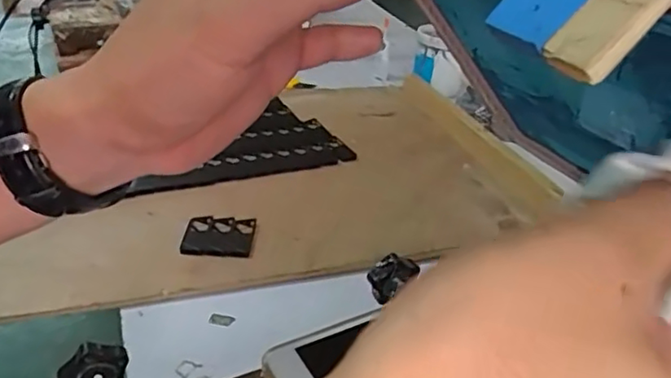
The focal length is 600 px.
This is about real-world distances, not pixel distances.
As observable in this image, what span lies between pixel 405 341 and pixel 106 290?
0.376 metres

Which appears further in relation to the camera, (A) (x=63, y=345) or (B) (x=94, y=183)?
(A) (x=63, y=345)

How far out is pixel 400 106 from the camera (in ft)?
2.715

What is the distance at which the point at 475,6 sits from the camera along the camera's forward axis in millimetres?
239

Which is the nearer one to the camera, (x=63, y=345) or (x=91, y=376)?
(x=91, y=376)

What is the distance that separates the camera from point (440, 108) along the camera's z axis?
80.8cm

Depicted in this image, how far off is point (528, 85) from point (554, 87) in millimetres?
23

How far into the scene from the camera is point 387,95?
86.0 centimetres

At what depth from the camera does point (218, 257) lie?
0.515 meters

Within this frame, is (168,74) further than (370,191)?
No

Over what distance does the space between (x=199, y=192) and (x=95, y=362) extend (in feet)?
0.895

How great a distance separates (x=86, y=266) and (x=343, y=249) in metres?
0.214

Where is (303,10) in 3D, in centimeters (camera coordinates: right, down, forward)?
(-1.1, -6.1, 20.7)

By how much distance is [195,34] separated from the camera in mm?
209

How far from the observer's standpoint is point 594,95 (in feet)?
0.726

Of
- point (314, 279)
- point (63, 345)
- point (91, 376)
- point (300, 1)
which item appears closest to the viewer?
point (300, 1)

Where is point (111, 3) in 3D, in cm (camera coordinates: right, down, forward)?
(-33.4, -27.6, 89.3)

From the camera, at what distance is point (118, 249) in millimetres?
508

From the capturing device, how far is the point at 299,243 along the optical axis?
542 mm

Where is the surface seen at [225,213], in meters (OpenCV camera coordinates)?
(-0.103, 0.023, 0.564)

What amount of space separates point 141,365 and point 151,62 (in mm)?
281

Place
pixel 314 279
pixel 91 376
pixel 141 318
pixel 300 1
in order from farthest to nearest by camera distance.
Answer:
pixel 314 279, pixel 141 318, pixel 91 376, pixel 300 1

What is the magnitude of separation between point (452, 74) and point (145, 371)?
2.105 ft
